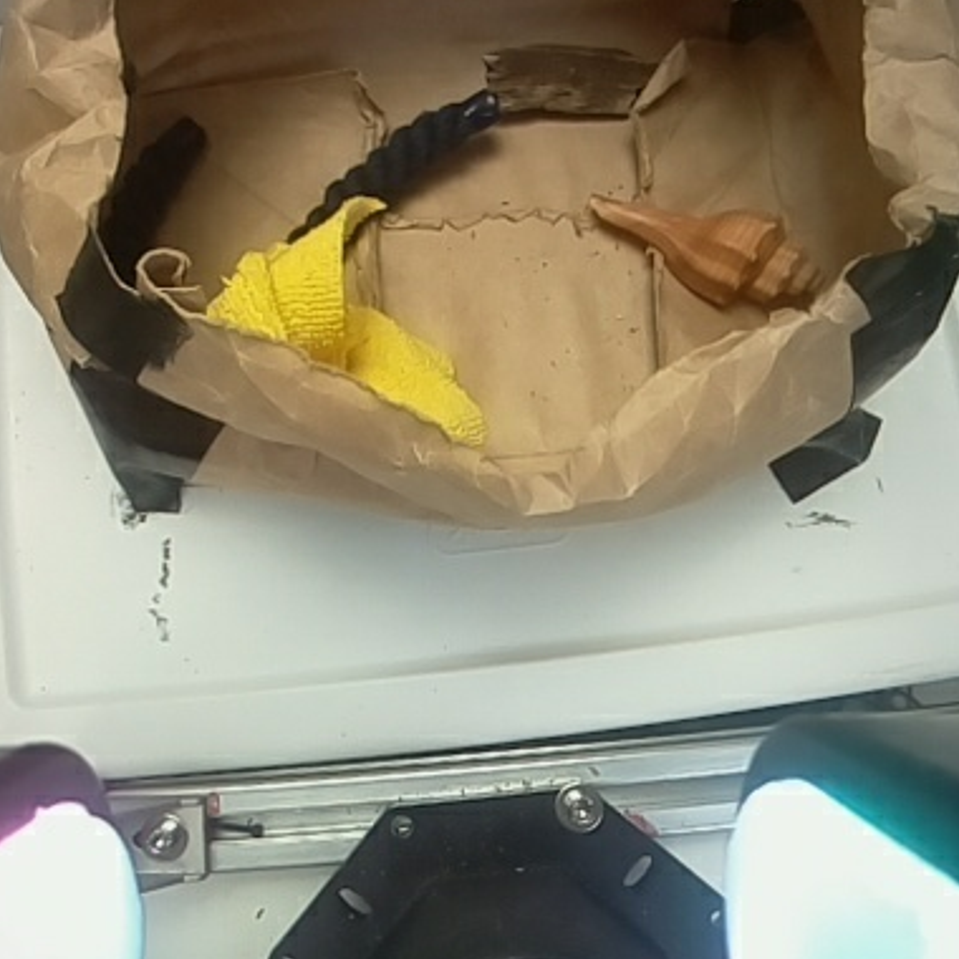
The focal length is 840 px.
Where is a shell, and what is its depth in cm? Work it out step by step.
Location: (715, 246)
Opposite edges: (700, 297), (707, 214)
Span in the image = sqrt((707 - 700)^2 + (297 - 214)^2) = 83 px
True span: about 2.8 cm
Depth = focal length * true span / span in the image = 840 * 2.8 / 83 = 28.3 cm
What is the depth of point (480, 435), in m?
0.270
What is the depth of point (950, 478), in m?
0.300
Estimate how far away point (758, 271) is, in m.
0.282
